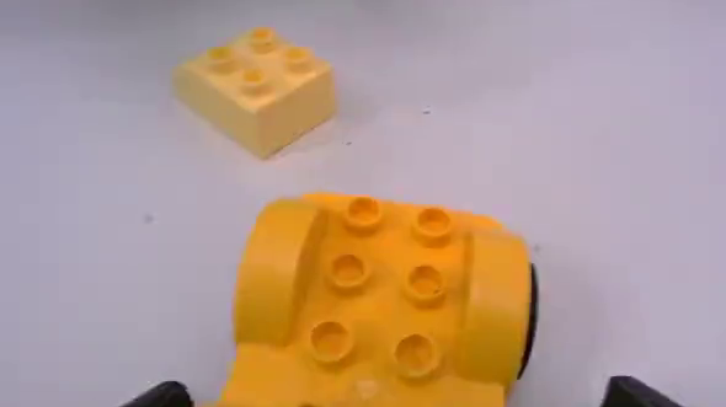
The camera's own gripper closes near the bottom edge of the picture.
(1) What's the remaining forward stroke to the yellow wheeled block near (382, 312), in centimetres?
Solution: 0.9 cm
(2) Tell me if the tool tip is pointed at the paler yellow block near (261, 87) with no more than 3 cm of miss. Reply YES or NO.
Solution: NO
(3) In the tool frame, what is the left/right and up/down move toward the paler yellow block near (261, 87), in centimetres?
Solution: left by 4.1 cm; up by 4.8 cm
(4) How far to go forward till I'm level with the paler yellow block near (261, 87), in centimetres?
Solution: 7.8 cm
